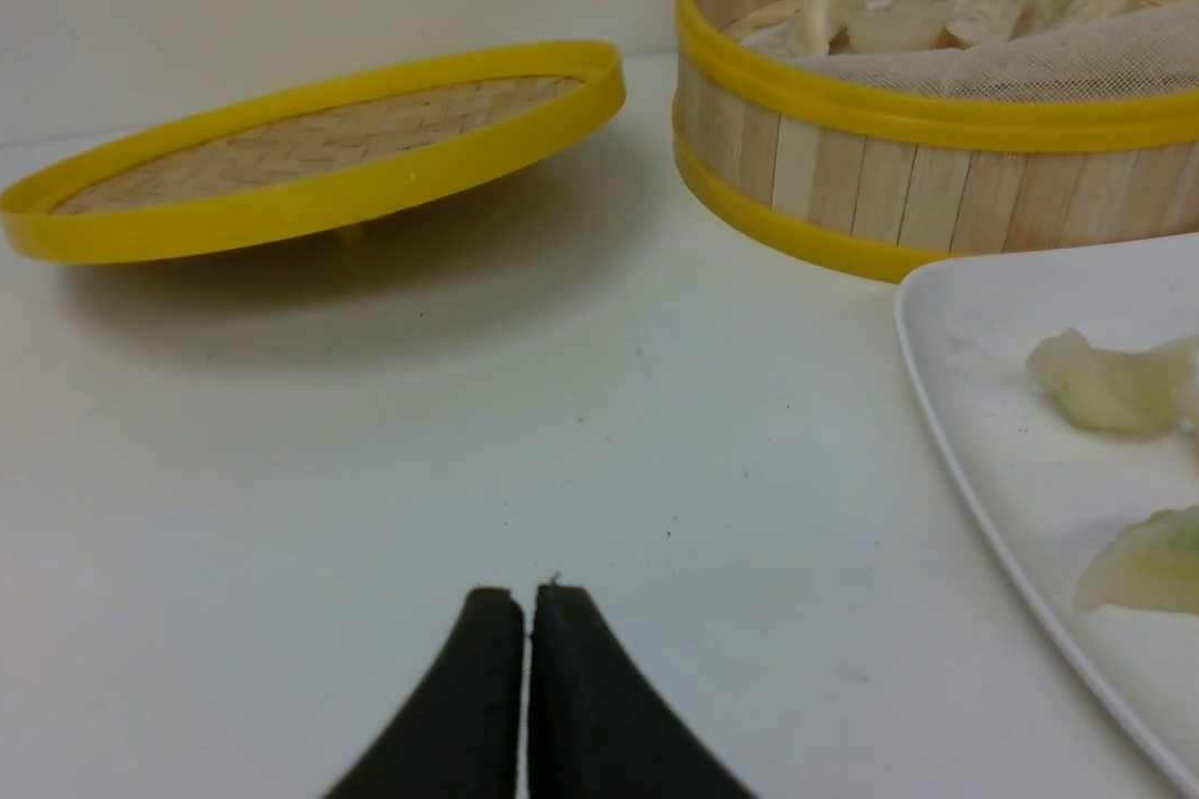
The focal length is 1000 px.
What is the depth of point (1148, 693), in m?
0.244
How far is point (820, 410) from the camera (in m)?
0.338
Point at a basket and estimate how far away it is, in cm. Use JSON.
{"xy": [884, 181], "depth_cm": 36.7}
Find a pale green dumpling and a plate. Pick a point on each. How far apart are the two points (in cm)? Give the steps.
Pale green dumpling: at (1110, 386), depth ≈ 30.7 cm
Plate: at (1057, 484), depth ≈ 30.0 cm
Gap in the image plane ≈ 3.5 cm
Depth gap = 30.7 - 30.0 = 0.7 cm
Total distance = √(gap in the image plane² + depth gap²) = √(3.5² + 0.7²) = 3.6 cm
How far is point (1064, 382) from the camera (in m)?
0.313
